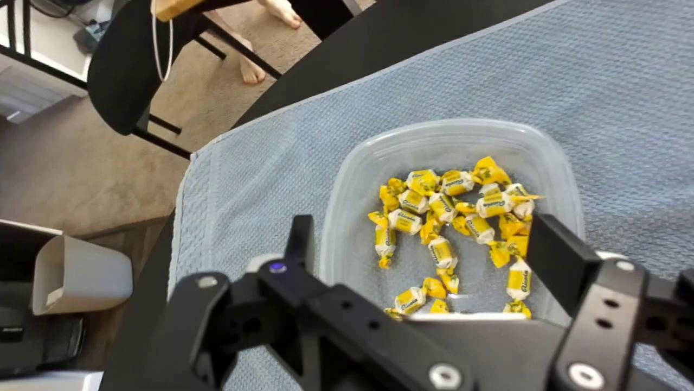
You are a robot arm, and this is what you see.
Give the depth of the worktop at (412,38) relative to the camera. Approx. 391 millimeters.
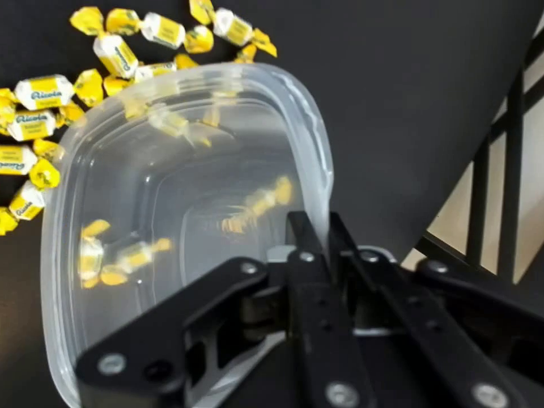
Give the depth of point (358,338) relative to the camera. Approx. 97 millimeters.
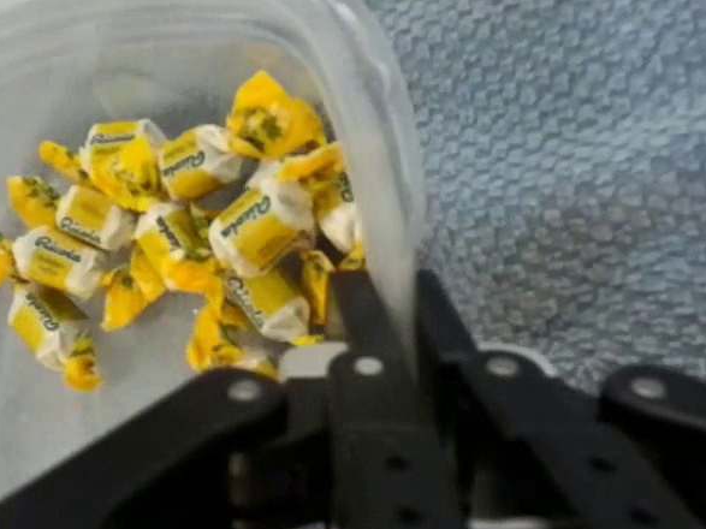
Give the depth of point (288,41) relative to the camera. Approx. 199 millimeters.
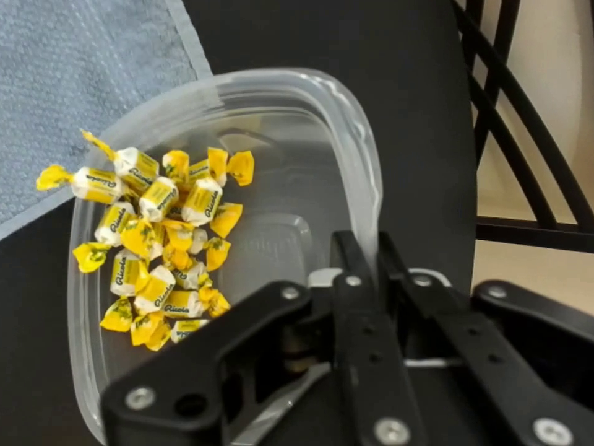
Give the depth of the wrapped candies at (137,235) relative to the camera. Approx. 209 millimeters.
